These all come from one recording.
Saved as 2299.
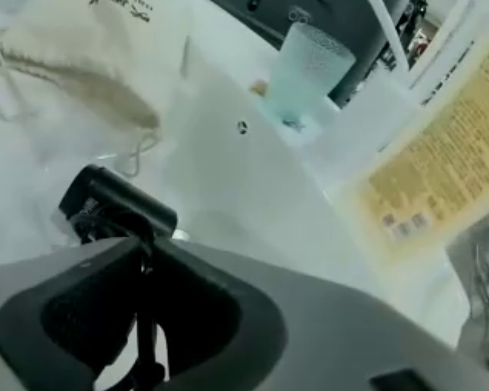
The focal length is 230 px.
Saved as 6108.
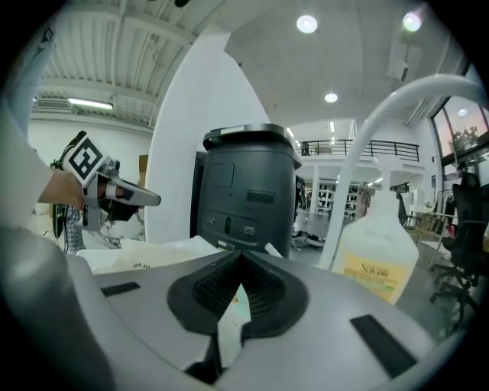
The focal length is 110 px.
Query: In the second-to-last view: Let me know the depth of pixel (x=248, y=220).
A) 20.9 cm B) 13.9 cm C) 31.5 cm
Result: C)
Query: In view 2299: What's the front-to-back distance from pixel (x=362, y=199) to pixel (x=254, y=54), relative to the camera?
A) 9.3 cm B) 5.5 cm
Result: A)
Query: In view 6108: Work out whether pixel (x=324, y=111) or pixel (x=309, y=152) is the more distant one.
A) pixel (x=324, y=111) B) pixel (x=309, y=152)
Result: B)
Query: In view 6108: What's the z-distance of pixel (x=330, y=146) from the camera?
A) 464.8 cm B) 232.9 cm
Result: A)
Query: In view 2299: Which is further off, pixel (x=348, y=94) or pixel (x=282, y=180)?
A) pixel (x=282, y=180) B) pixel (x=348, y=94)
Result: B)
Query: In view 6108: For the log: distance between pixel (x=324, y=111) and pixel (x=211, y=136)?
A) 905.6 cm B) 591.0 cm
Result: B)
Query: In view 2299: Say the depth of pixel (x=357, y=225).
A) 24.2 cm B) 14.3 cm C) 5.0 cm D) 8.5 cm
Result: A)
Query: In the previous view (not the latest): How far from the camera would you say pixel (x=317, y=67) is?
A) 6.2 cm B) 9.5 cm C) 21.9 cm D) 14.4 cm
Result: C)
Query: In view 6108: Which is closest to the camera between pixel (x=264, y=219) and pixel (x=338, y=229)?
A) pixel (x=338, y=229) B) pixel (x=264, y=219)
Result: A)
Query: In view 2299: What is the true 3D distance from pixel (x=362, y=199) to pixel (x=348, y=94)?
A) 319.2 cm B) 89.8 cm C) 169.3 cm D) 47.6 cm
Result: D)
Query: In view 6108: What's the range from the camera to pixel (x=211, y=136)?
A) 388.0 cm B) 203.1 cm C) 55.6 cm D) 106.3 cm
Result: C)
